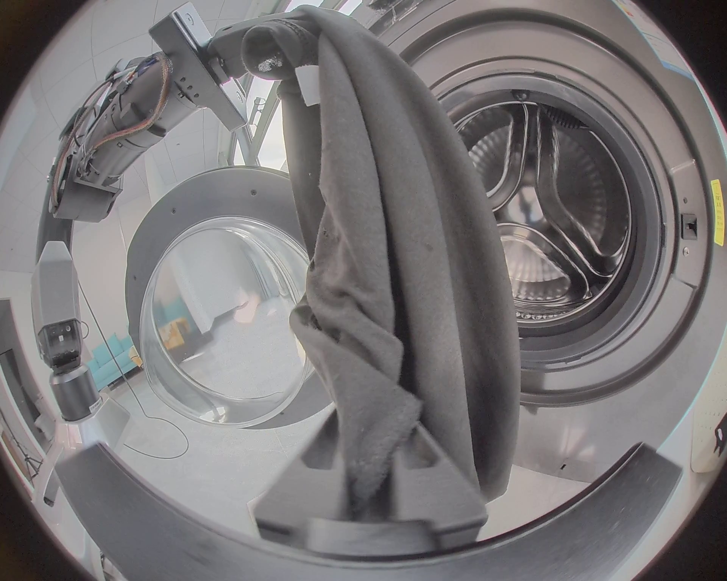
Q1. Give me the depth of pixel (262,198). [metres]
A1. 0.239

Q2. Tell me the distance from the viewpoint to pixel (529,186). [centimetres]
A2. 29.9

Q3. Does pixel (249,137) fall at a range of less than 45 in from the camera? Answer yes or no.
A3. no

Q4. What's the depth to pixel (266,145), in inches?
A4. 67.5

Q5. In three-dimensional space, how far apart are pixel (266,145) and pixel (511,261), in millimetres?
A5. 2462

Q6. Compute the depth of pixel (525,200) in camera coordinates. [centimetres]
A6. 32.0

